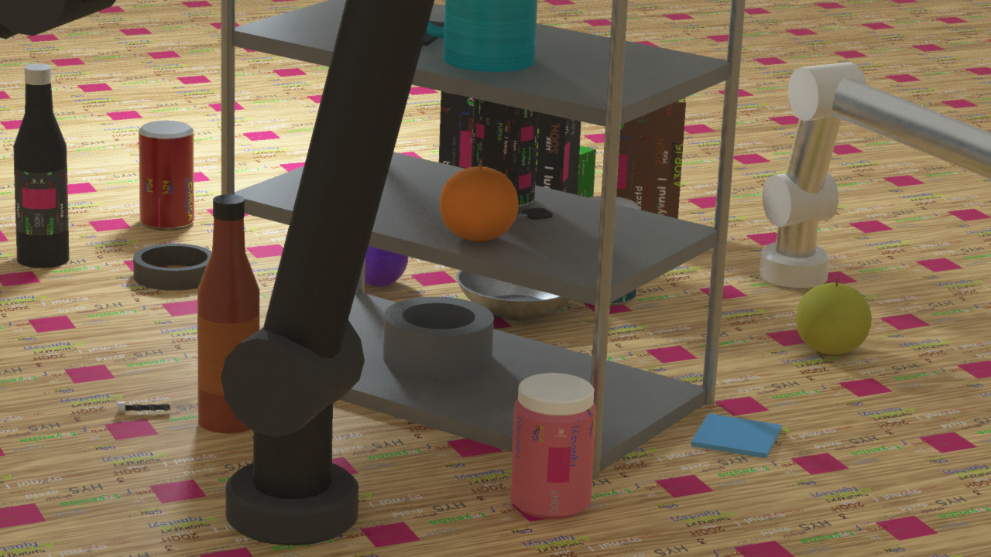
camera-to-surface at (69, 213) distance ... 2.92 meters
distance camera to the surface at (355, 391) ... 2.39 meters
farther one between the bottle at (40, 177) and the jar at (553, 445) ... The bottle
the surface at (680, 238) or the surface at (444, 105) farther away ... The surface at (444, 105)
